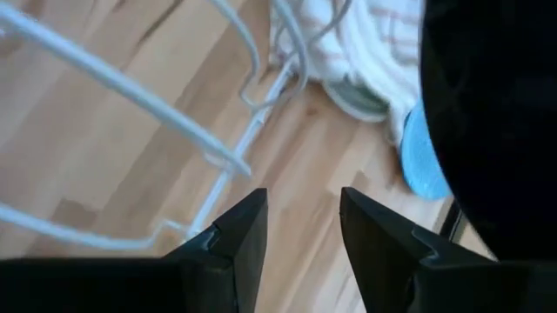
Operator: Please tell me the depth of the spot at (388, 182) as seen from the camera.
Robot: ~44.8 cm
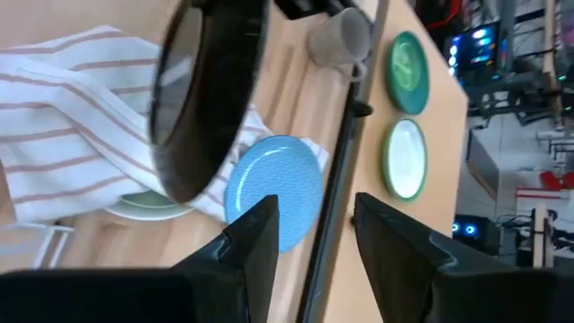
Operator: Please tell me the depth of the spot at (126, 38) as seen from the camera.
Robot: ~38.5 cm
